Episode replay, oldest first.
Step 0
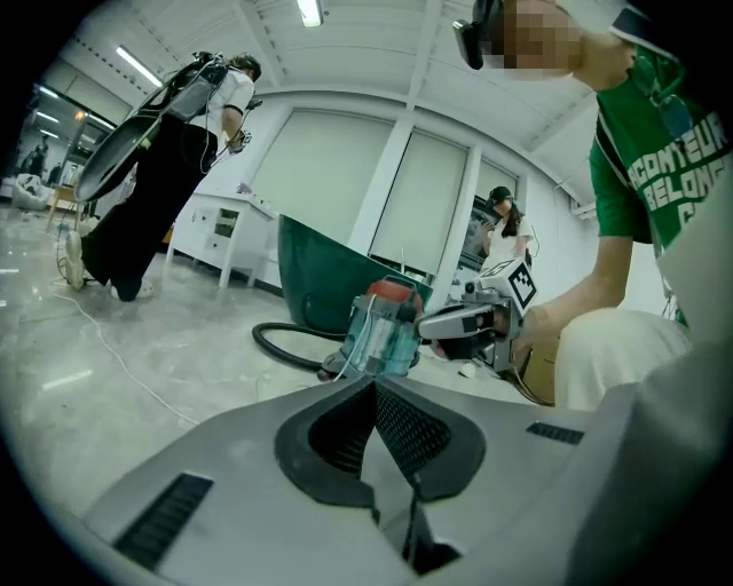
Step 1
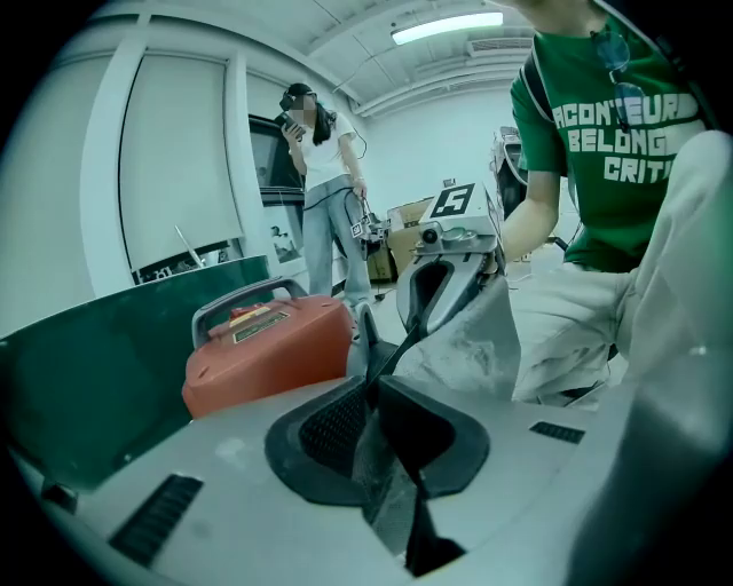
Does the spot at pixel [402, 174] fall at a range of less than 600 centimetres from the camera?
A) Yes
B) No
A) Yes
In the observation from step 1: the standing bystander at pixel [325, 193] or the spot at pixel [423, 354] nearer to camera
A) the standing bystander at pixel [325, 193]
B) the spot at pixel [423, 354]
B) the spot at pixel [423, 354]
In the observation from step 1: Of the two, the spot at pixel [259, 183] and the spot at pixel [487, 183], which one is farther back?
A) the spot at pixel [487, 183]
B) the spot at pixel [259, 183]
A) the spot at pixel [487, 183]
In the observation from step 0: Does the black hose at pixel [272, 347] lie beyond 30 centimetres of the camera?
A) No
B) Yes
B) Yes
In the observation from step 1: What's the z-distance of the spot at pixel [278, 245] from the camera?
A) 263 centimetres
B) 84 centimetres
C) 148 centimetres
C) 148 centimetres
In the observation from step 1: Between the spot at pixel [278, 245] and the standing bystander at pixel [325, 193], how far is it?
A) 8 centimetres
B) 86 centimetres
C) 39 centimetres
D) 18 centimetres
B) 86 centimetres
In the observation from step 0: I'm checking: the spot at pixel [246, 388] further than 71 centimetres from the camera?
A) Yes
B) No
B) No
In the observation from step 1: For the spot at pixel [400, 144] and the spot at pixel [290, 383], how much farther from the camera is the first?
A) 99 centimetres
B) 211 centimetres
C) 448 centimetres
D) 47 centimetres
B) 211 centimetres
